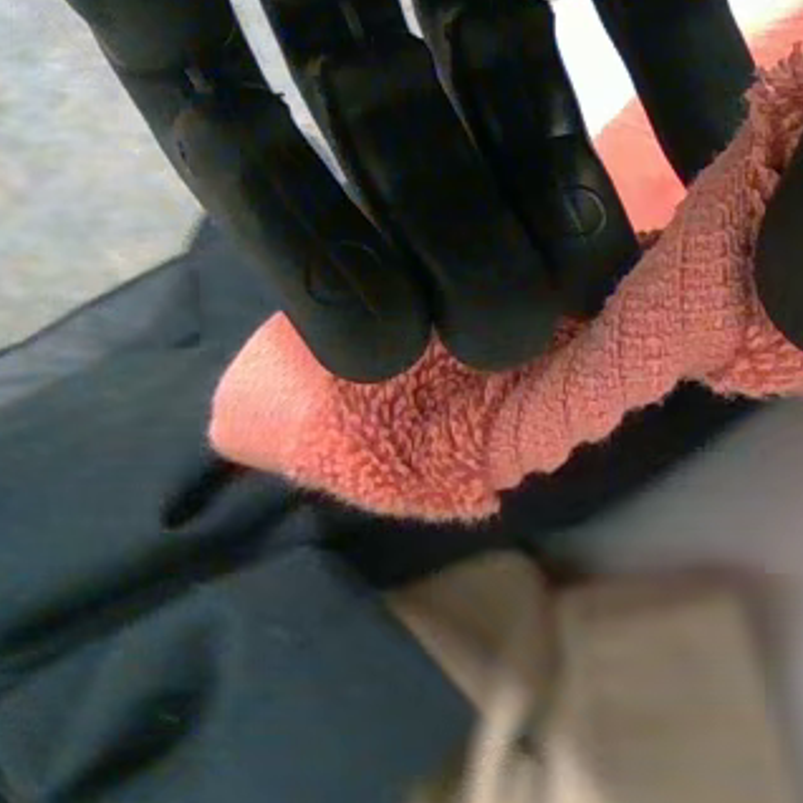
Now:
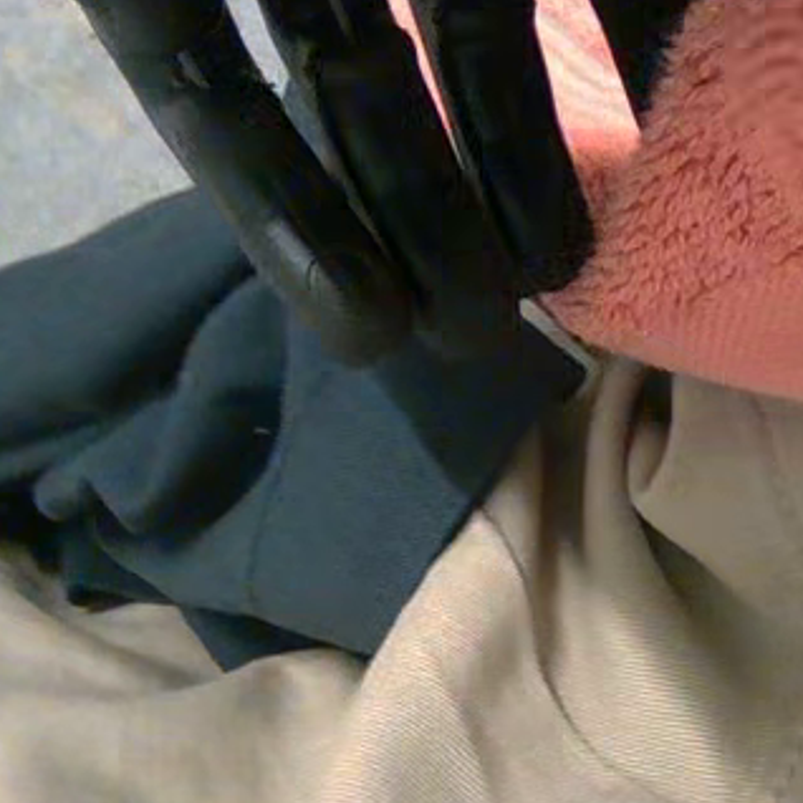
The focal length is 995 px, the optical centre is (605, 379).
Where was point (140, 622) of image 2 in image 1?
out of view
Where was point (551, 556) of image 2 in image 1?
out of view
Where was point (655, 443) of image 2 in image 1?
out of view
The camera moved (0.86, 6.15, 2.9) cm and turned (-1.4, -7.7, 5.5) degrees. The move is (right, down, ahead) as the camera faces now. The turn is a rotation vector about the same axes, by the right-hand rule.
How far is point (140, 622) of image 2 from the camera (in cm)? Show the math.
Match in image 1: out of view, so can't triangulate
Depth by eye ≈ 22.5 cm
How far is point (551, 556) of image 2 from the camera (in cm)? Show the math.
Match in image 1: out of view, so can't triangulate
Depth by eye ≈ 14.7 cm
